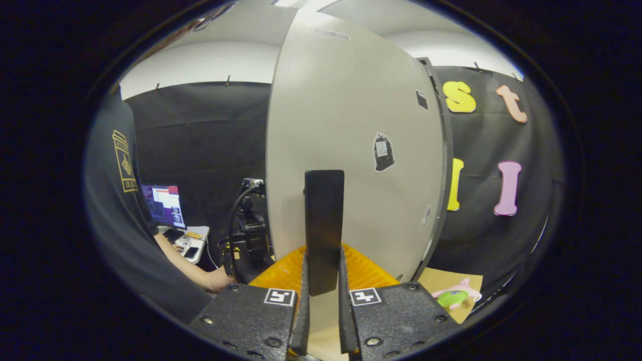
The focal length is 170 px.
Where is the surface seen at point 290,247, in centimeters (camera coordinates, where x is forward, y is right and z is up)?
(13.0, -2.9, -6.3)

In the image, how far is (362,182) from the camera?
171mm

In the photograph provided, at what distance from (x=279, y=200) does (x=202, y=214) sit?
40.71 inches

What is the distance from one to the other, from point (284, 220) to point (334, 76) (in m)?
0.171

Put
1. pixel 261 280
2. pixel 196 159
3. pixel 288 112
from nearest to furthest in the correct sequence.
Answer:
1. pixel 261 280
2. pixel 288 112
3. pixel 196 159

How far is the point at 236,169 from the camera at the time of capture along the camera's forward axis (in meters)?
0.907

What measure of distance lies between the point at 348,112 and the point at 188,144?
3.280ft

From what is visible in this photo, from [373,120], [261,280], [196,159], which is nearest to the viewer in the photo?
[261,280]

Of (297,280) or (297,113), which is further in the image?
(297,113)

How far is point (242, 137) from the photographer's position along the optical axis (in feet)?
2.891

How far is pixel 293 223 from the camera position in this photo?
132 millimetres

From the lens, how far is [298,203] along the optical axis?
0.134 m

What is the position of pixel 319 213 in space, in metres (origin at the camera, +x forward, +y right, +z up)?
(0.117, -0.003, -0.025)

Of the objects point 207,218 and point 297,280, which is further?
point 207,218

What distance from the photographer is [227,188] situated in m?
0.898

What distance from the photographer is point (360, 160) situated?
0.541 feet

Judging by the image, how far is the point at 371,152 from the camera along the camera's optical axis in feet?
0.561

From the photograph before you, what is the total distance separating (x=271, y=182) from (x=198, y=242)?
83.5cm

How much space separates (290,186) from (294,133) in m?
0.051

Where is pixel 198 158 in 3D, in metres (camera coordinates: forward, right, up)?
(0.745, -0.747, 0.180)

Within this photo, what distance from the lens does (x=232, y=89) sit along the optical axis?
743 mm

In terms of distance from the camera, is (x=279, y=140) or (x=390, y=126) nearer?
(x=279, y=140)

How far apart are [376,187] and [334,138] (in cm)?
8.4
